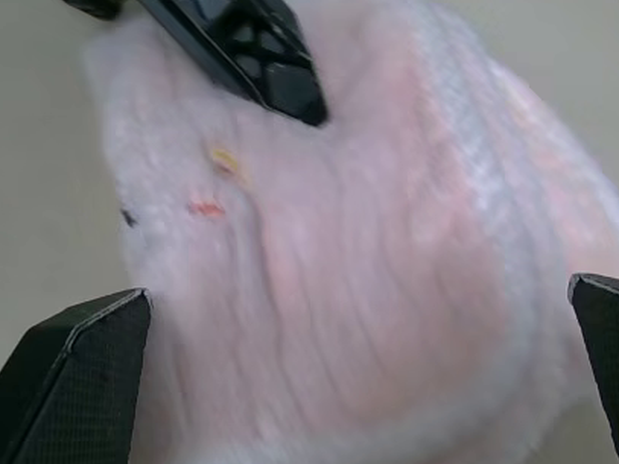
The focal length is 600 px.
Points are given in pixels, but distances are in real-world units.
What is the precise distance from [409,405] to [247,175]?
0.056 metres

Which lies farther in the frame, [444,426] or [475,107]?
[475,107]

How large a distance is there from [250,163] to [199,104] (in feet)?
0.088

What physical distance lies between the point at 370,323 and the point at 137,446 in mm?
44

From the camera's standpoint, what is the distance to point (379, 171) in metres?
0.132

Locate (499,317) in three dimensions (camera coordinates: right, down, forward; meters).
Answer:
(0.034, 0.015, 0.106)

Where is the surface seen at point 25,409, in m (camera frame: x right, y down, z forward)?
(-0.030, 0.019, 0.062)

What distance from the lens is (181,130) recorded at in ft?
0.430

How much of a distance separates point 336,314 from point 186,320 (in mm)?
27

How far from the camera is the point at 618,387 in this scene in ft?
0.287

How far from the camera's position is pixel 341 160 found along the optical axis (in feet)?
0.442

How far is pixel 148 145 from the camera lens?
12.6 cm

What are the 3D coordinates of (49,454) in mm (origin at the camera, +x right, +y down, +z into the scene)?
(-28, 24, 63)

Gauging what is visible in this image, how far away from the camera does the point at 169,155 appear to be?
12.4 centimetres

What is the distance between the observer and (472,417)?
0.334 ft

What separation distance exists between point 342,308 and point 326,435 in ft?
0.076

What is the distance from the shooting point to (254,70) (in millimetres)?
151

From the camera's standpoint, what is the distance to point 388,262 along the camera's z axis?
0.375 feet

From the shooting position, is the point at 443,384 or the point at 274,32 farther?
the point at 274,32

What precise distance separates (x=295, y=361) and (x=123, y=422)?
0.031 m
